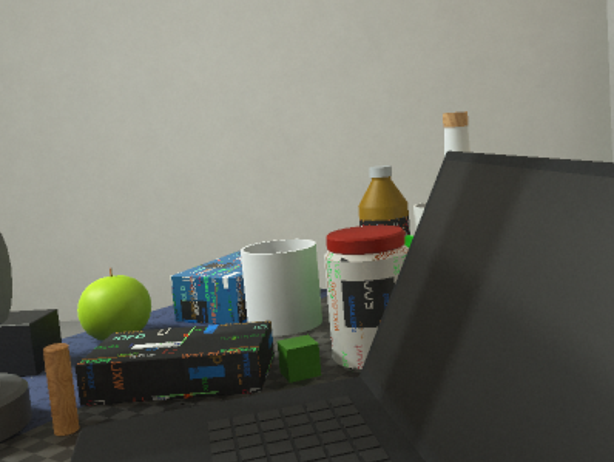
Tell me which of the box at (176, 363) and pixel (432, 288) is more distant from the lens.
box at (176, 363)
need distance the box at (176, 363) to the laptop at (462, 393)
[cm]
28.8
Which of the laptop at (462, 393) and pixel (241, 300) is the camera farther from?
pixel (241, 300)
